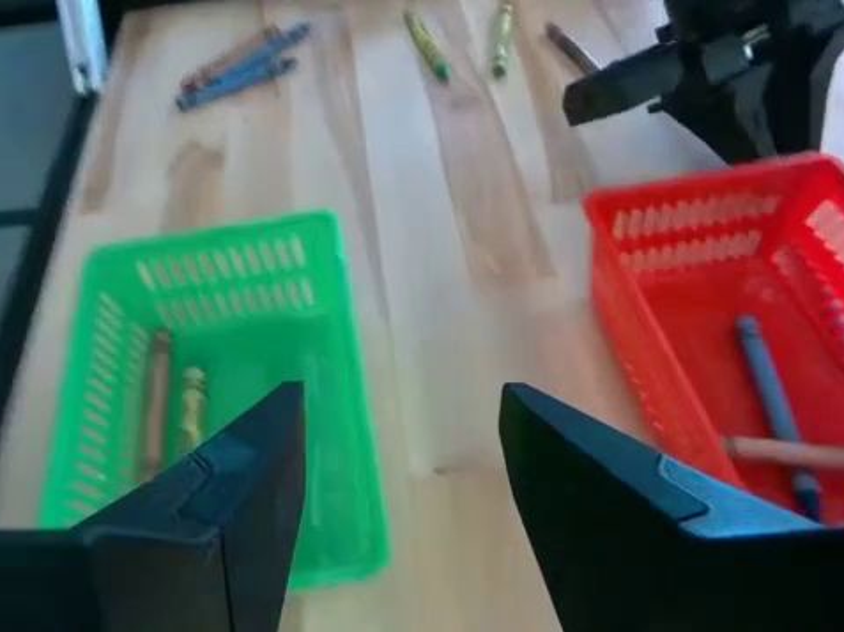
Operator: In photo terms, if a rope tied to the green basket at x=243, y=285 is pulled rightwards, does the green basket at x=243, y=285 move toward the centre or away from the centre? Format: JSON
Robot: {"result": "toward the centre"}
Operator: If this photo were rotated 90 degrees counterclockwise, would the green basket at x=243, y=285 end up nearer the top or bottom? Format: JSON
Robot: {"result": "bottom"}
